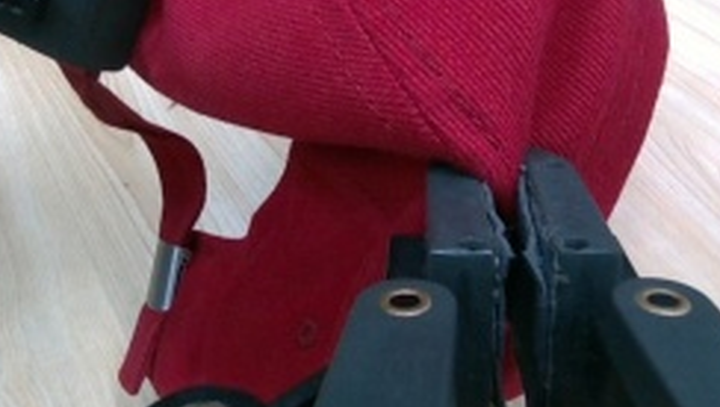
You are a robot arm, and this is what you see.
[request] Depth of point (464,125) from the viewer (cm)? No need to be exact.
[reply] Somewhere near 9 cm.
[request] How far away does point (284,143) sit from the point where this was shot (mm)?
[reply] The camera is 322 mm from point (284,143).
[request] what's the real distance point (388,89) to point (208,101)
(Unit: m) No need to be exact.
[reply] Just about 0.06 m.
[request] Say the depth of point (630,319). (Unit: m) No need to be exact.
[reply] 0.06 m, roughly.
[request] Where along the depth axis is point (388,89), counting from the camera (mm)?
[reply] Roughly 94 mm from the viewpoint.
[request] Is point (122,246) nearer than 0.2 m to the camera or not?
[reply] no
